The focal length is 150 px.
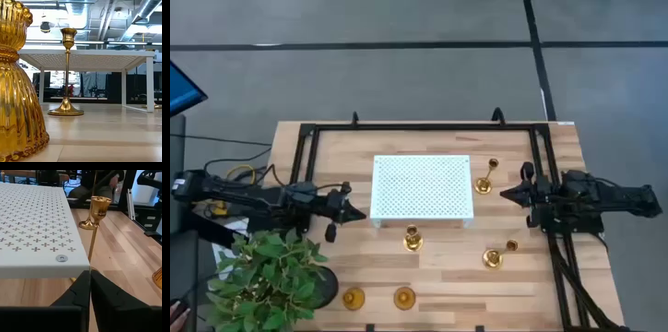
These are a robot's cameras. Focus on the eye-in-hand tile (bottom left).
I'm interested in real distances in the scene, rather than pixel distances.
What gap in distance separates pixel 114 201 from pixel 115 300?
2.697ft

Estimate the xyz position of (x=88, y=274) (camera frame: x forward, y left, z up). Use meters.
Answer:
(0.098, -0.005, -0.016)

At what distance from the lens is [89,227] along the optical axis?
1.759 ft

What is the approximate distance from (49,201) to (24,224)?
11.2 centimetres

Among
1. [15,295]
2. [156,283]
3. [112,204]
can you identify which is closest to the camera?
[15,295]

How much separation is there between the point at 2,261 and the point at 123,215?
0.689 metres

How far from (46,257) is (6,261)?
0.033 metres

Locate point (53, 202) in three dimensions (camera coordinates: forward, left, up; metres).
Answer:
(0.263, 0.050, 0.087)

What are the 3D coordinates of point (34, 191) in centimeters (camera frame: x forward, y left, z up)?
(31.5, 10.0, 12.8)

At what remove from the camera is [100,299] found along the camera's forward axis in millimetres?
78

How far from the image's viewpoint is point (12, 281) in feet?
0.927

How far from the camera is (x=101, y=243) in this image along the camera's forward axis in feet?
1.493

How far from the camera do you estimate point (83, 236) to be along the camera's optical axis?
1.574 feet

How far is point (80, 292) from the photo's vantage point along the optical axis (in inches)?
2.80

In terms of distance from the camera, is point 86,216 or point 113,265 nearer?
point 113,265

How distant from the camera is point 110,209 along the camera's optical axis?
767 mm

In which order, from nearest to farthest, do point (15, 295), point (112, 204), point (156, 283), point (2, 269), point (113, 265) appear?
point (2, 269)
point (15, 295)
point (156, 283)
point (113, 265)
point (112, 204)

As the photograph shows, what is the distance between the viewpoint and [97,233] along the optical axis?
1.689 ft

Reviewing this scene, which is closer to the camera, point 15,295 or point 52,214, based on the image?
point 52,214

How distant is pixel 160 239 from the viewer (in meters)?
0.545

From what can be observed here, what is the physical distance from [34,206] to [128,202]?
59.9 cm

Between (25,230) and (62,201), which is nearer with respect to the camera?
(25,230)

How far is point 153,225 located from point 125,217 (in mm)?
251
